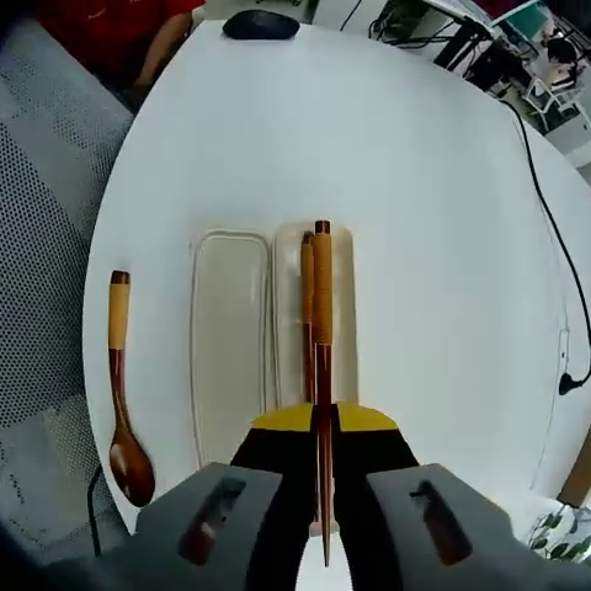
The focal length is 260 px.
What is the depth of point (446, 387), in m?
0.204
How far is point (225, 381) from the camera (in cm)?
16.3
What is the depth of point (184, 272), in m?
0.167
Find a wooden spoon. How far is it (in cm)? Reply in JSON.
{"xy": [131, 467], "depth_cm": 11.8}
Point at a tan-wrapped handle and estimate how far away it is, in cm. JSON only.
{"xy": [323, 240], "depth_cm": 12.6}
